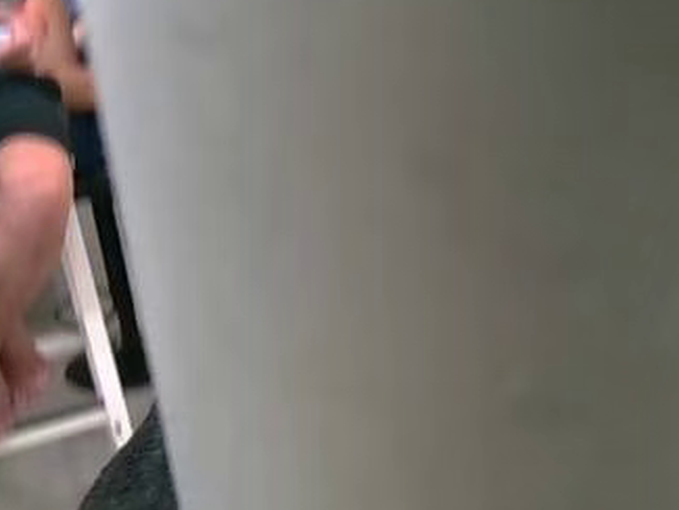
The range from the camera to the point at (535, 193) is 5cm.
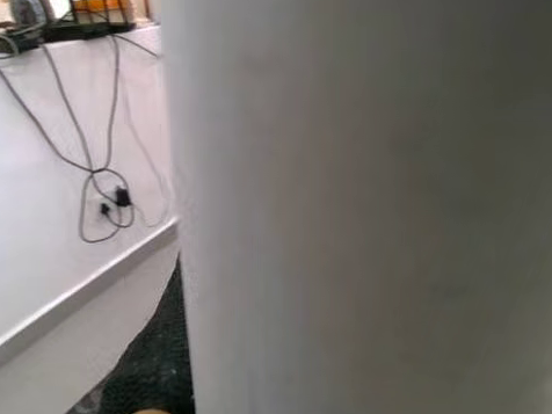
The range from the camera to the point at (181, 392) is 7cm.
